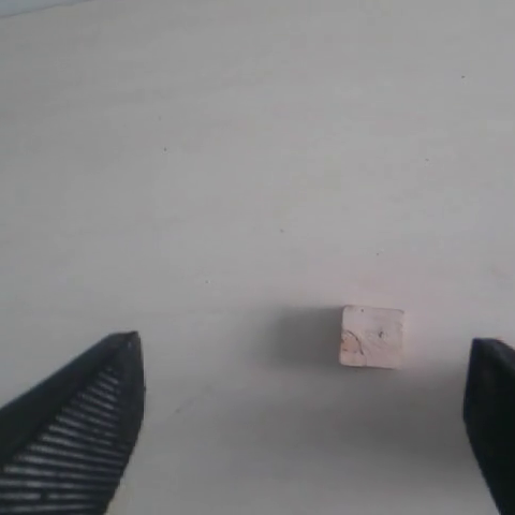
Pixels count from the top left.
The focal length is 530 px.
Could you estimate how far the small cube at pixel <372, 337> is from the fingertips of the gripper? 231 mm.
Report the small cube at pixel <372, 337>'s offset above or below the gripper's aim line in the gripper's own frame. 112 mm down.
